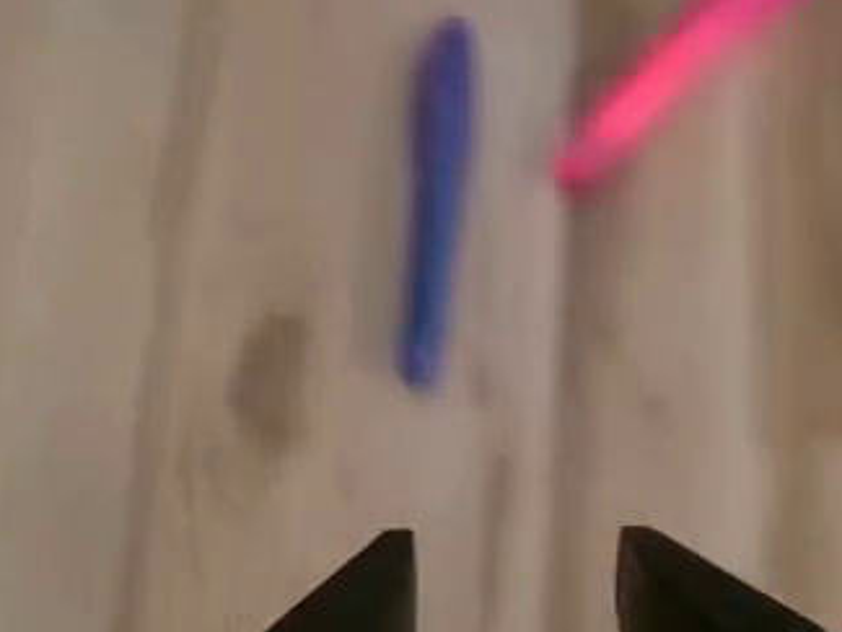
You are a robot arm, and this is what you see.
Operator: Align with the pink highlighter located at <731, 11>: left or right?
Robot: Should be right.
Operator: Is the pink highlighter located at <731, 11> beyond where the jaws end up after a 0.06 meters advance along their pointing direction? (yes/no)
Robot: Yes.
